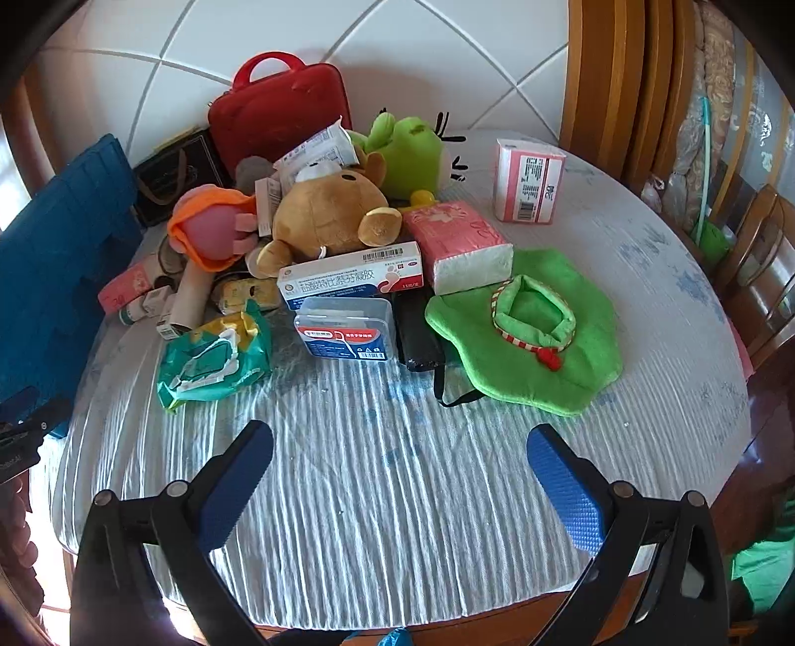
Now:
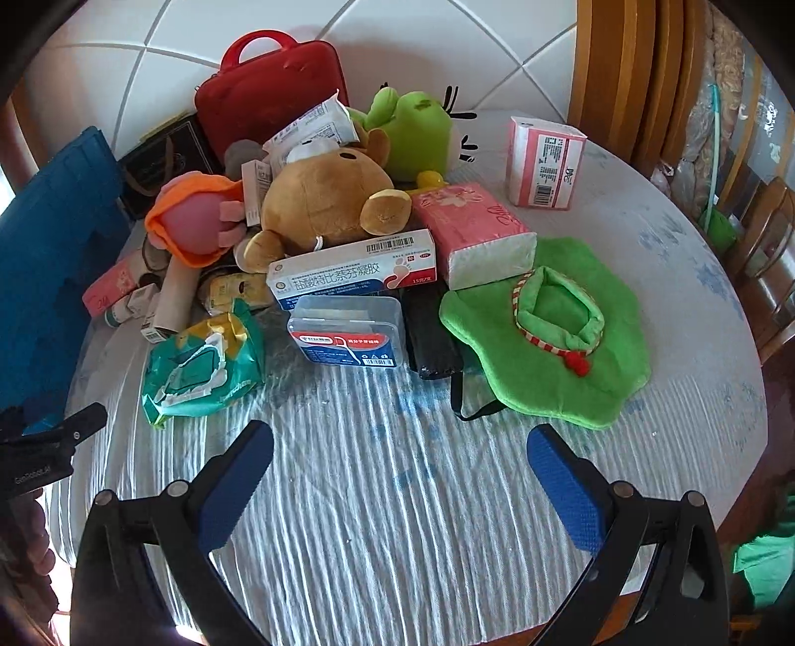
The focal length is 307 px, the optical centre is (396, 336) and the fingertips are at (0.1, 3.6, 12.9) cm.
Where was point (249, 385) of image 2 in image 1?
[258, 373]
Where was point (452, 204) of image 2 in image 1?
[440, 220]
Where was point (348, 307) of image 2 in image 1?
[346, 308]
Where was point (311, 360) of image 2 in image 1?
[313, 354]
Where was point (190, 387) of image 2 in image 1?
[204, 374]
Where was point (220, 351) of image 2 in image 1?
[233, 343]
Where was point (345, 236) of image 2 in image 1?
[345, 247]
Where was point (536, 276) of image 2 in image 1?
[514, 283]
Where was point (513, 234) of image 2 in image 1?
[490, 245]
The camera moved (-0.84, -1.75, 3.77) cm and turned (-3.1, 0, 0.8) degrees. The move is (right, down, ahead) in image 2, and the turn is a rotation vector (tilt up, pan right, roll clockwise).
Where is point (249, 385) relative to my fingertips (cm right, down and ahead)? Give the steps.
Match in image 1: (258, 373)
Lens distortion: small
With the camera's turn undone = (258, 373) rotated by (3.1, 0, -0.8) degrees = (259, 358)
Parallax in y = 358 - 385 = -27 px
Pixels from centre = 358 - 336 = 22 px
Depth = (focal length × move down - pixels from centre × move ahead) / parallax = (307 × (-1.75) - 22 × 3.77) / (-27) = (-537.25 - 82.94) / (-27) = -620.19 / (-27) = 23.0 cm
Right of the camera ≈ -12.2 cm
Down from the camera ≈ 4.1 cm
From the fingertips = (right, down, depth) - fingertips = (-12.2, 4.1, 23.0) - (0.1, 3.6, 12.9) = (-12.3, 0.5, 10.1) cm
Would closing now pinch that exact spot? no
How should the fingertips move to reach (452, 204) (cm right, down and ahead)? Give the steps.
Match in image 1: (440, 220)
Lens distortion: too large to triangulate
Estimated depth ≈ 27.0 cm
Right of the camera ≈ 5.3 cm
Down from the camera ≈ -12.5 cm
From the fingertips = (right, down, depth) - fingertips = (5.3, -12.5, 27.0) - (0.1, 3.6, 12.9) = (5.2, -16.1, 14.1) cm
Would closing now pinch that exact spot? no
